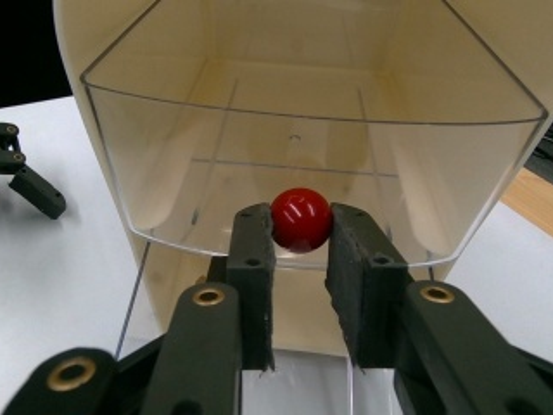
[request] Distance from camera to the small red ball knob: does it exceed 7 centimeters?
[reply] Yes
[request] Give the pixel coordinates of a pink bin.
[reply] I can't find the pink bin in this picture.
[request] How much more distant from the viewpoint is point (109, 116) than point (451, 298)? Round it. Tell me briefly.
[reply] Roughly 4 centimeters.
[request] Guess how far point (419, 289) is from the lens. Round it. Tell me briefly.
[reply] About 7 centimeters from the camera.
